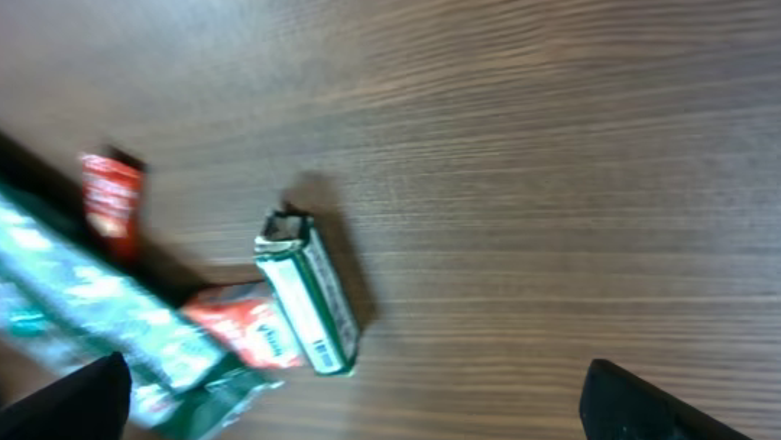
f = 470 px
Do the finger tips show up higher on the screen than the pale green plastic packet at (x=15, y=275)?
no
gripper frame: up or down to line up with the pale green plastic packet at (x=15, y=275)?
down
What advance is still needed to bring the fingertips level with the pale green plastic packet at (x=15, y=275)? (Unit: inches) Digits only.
7.6
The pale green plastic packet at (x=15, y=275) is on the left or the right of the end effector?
left
